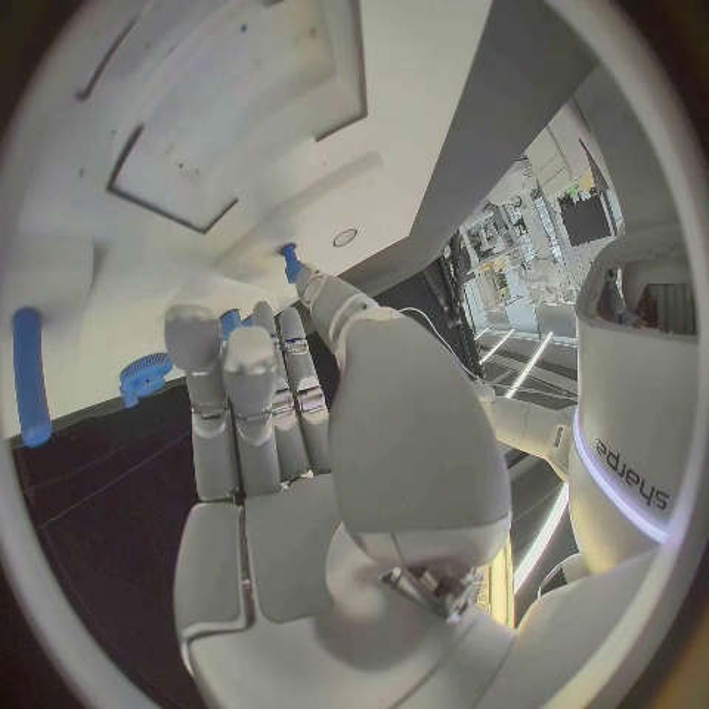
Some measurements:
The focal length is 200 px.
Query: Next: pixel 287,197 or the small blue peg at 290,262, which is closer to the camera?
[a] the small blue peg at 290,262
[b] pixel 287,197
Result: b
Query: Is pixel 232,257 set back farther from the camera than pixel 415,185?
[a] No
[b] Yes
Result: a
Query: How far does pixel 172,276 lie from the point of view of this shot?
[a] 0.01 m
[b] 0.05 m
[c] 0.03 m
[d] 0.09 m
Result: d
Query: Report the depth value at pixel 353,163.
[a] 0.05 m
[b] 0.09 m
Result: b
Query: How far away does pixel 312,189 sit from the point where this was shot?
[a] 0.15 m
[b] 0.09 m
Result: b
Query: Give the 3D distance separating pixel 353,163 and pixel 172,276.
[a] 0.11 m
[b] 0.03 m
[c] 0.06 m
Result: a
Query: For this image, determine the depth of pixel 402,299.
[a] 0.31 m
[b] 0.66 m
Result: b
